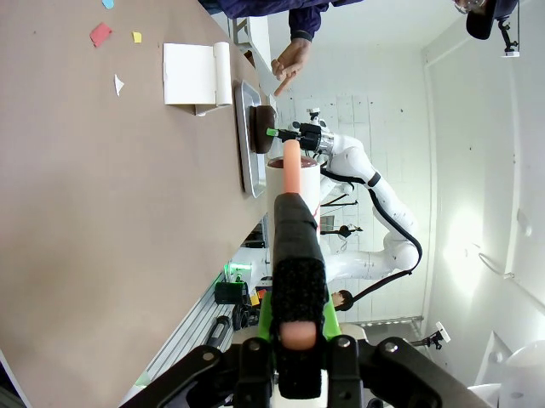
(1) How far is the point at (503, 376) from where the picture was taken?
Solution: Approximately 0.314 metres.
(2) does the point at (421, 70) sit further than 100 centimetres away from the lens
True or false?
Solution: True.
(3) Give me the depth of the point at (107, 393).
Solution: Close to 0.252 metres.
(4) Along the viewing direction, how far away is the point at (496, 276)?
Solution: Maybe 2.063 metres.
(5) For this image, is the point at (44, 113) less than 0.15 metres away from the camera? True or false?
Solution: False.
